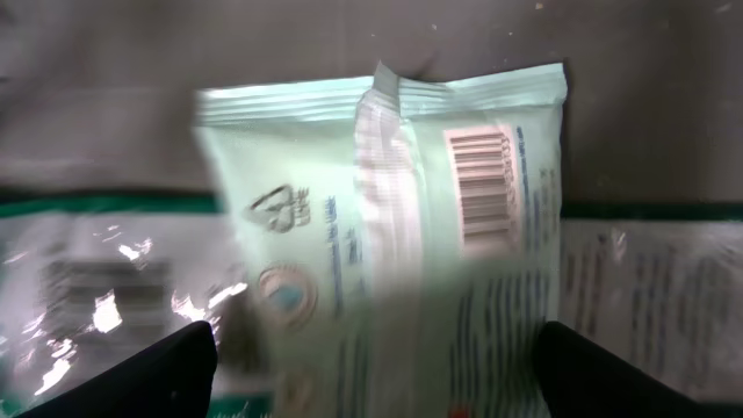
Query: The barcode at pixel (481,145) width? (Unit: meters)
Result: 0.015 meters
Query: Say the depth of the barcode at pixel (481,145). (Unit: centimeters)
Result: 9.3 centimeters
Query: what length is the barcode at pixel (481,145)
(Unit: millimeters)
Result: 32 millimeters
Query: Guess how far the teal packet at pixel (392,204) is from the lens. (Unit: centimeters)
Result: 9.0 centimeters
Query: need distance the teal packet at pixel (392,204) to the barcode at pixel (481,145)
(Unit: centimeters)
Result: 2.7 centimeters
